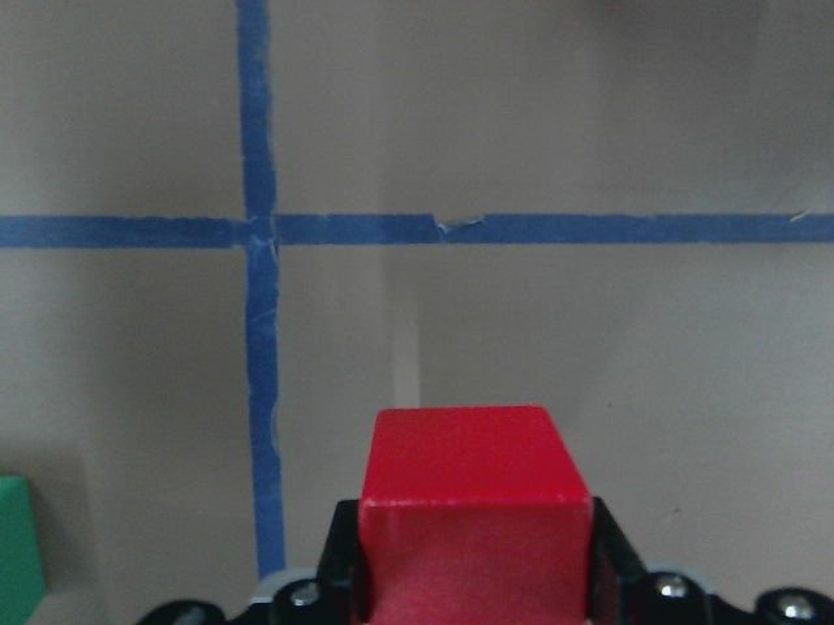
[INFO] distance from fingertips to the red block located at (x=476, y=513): 1.1in.
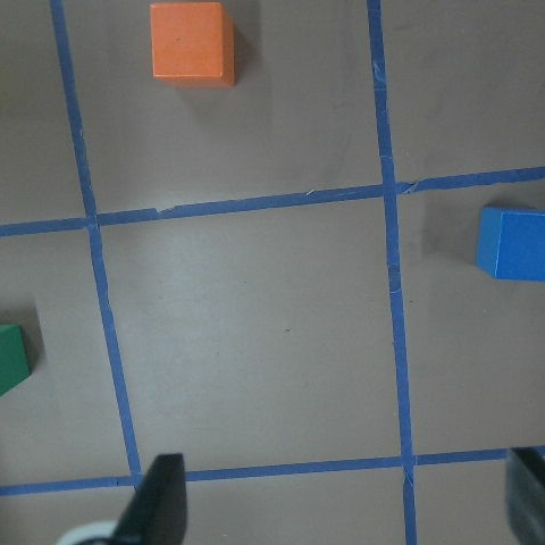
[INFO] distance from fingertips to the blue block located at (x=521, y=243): 10.6in.
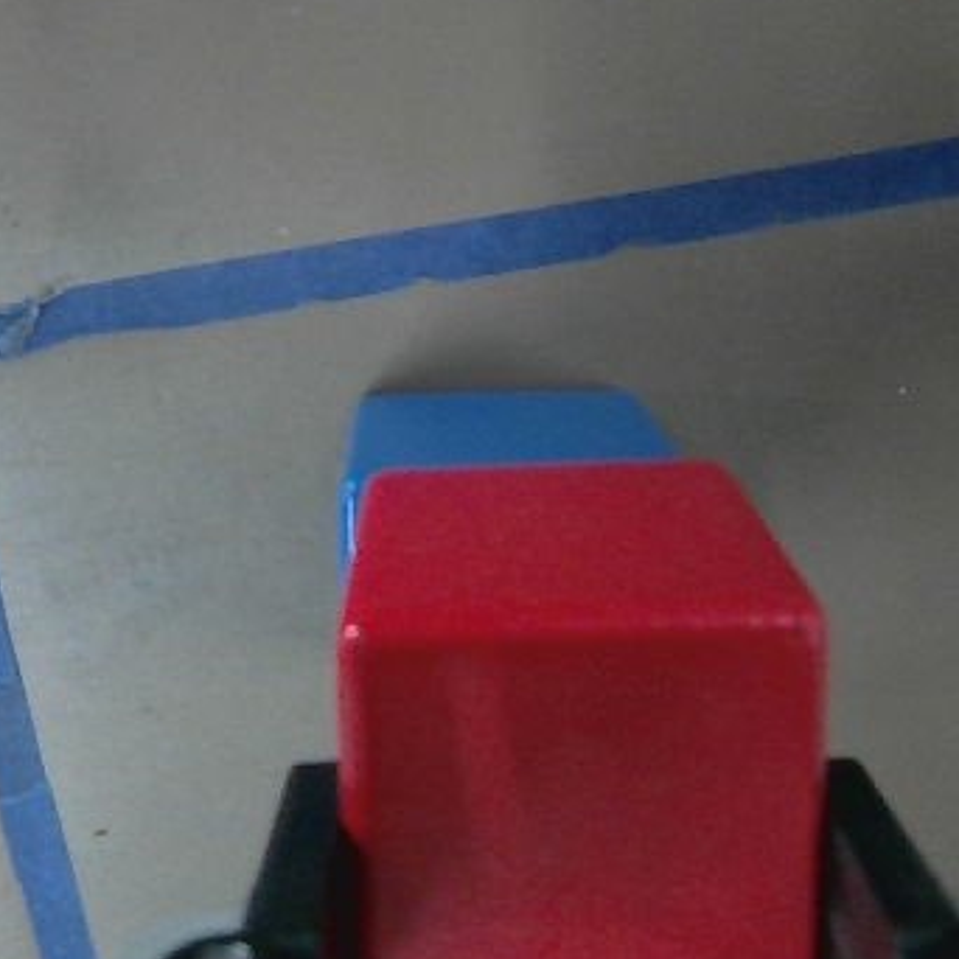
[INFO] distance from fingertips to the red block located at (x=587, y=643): 1.5in.
